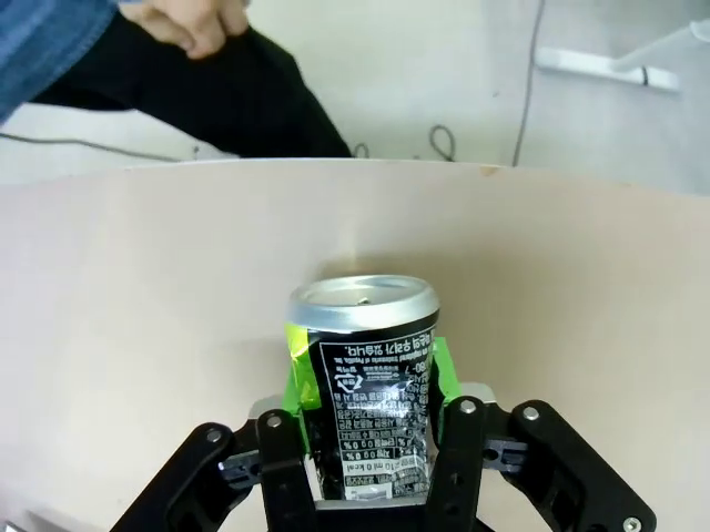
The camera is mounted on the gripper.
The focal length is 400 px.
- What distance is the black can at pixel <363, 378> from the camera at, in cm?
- The range from the camera to the black can at pixel <363, 378> is 11 cm.
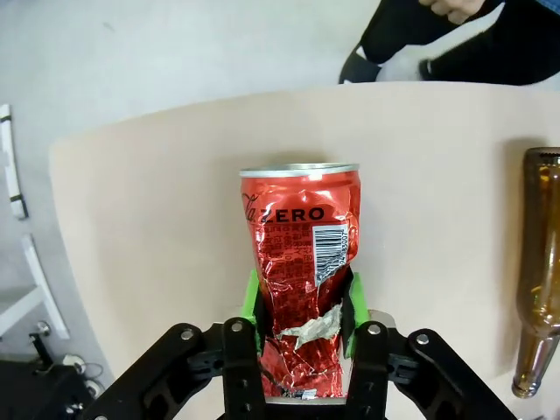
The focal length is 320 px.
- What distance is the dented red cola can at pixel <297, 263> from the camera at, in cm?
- The range from the camera to the dented red cola can at pixel <297, 263> is 12 cm.
